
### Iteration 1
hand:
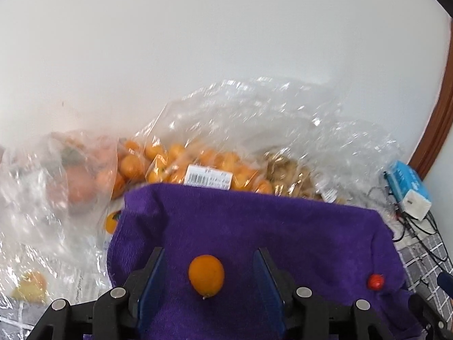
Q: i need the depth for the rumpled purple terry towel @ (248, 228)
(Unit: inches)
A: 9.3 inches.

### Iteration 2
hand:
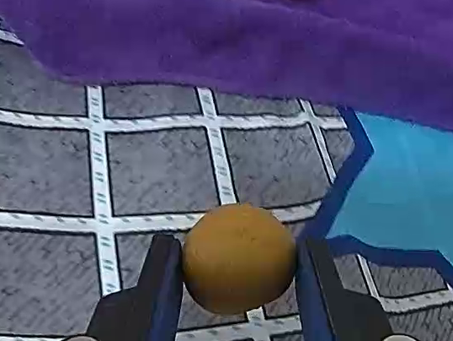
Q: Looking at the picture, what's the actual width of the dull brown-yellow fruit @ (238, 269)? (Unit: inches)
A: 1.0 inches.
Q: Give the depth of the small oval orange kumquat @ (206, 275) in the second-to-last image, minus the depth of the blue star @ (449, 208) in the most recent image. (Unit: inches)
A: -1.3 inches.
